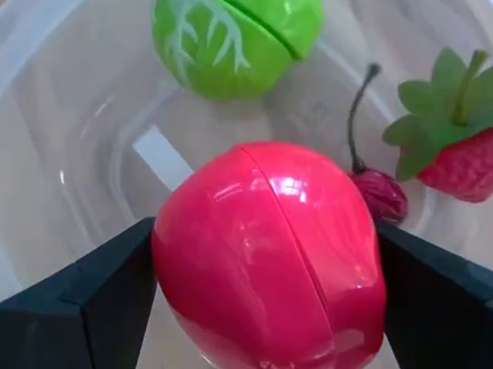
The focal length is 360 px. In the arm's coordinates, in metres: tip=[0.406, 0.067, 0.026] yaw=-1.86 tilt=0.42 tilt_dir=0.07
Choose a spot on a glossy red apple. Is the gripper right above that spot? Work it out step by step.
Glossy red apple: pixel (268, 253)
Spot straight below the gripper: (264, 233)
Error right in the image ~ 0.003 m
Error up in the image ~ 0.001 m
Image right, in the arm's axes = (cos(yaw), sin(yaw)) = (cos(-1.86), sin(-1.86)) = (-0.285, -0.958)
Image up, in the arm's axes = (-sin(yaw), cos(yaw)) = (0.958, -0.285)
Move = error right * image right + error up * image up = 0.003 * (-0.285, -0.958) + 0.001 * (0.958, -0.285) = (0.000, -0.003) m
Target = tip + move = (0.406, 0.067) + (0.000, -0.003) = (0.406, 0.064) m
Length of the move = sqrt(0.000**2 + (-0.003)**2) = 0.003 m
Lined up (within 0.02 m)? 0.003 < 0.02, so yes
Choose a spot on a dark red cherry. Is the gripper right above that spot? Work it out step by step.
Dark red cherry: pixel (380, 193)
Spot straight below the gripper: (264, 233)
Error right in the image ~ 0.037 m
Error up in the image ~ 0.012 m
Image right, in the arm's axes = (cos(yaw), sin(yaw)) = (cos(-1.86), sin(-1.86)) = (-0.285, -0.958)
Image up, in the arm's axes = (-sin(yaw), cos(yaw)) = (0.958, -0.285)
Move = error right * image right + error up * image up = 0.037 * (-0.285, -0.958) + 0.012 * (0.958, -0.285) = (0.001, -0.039) m
Target = tip + move = (0.406, 0.067) + (0.001, -0.039) = (0.407, 0.028) m
Length of the move = sqrt(0.001**2 + (-0.039)**2) = 0.039 m
Lined up (within 0.02 m)? 0.039 >= 0.02, so no
